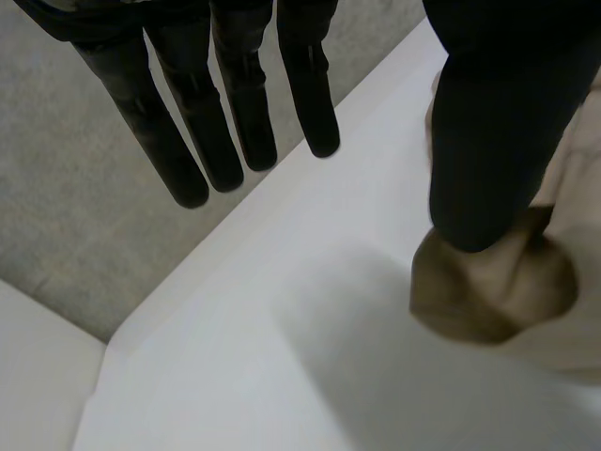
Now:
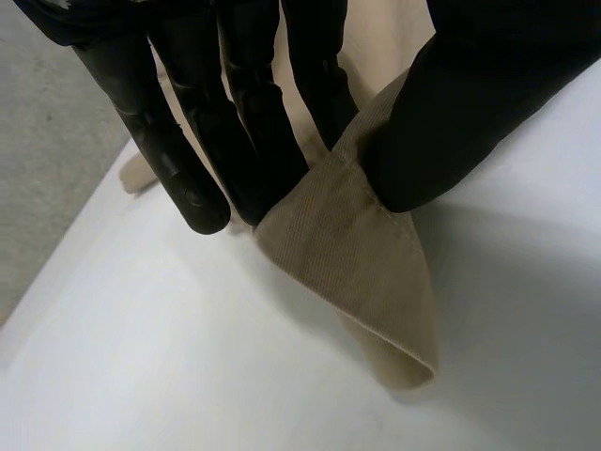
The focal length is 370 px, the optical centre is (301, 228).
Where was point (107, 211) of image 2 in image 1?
[237, 238]
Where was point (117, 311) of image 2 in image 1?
[239, 328]
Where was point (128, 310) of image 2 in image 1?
[249, 330]
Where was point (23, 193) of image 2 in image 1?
[174, 208]
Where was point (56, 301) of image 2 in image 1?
[182, 304]
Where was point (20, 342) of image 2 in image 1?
[145, 331]
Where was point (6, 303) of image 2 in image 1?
[137, 295]
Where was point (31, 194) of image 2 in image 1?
[179, 210]
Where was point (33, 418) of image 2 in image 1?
[152, 400]
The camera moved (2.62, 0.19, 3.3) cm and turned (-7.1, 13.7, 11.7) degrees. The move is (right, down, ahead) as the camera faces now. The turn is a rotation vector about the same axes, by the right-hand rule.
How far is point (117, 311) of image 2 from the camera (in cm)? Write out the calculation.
Match in image 1: (239, 328)
Lens distortion: small
Without the rotation = (239, 328) rotated by (7.1, -13.7, -11.7) degrees = (165, 305)
Shift in x = 165 − 117 = 48 px
Pixels from centre = 165 − 301 = -136 px
Depth = (focal length × move right − pixels from centre × move ahead) / shift = (370 × 2.62 − (-136) × 3.3) / 48 = (969.4 − (-448.8)) / 48 = 1418.2 / 48 = 29.5 cm
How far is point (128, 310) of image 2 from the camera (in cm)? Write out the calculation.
Match in image 1: (249, 330)
Lens distortion: small
Without the rotation = (249, 330) rotated by (7.1, -13.7, -11.7) degrees = (176, 304)
Shift in x = 176 − 128 = 48 px
Pixels from centre = 176 − 301 = -125 px
Depth = (focal length × move right − pixels from centre × move ahead) / shift = (370 × 2.62 − (-125) × 3.3) / 48 = (969.4 − (-412.5)) / 48 = 1381.9 / 48 = 28.8 cm
